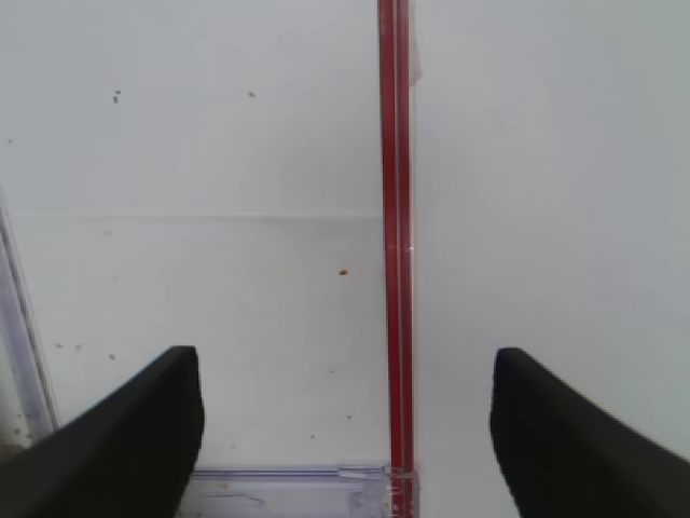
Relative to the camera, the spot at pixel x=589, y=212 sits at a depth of 0.20 m.
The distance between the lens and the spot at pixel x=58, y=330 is 0.23 m.
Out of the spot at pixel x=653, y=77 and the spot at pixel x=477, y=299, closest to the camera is the spot at pixel x=653, y=77.
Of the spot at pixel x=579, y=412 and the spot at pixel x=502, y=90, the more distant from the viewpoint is the spot at pixel x=502, y=90.
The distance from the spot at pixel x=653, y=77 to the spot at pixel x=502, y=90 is 0.05 m.
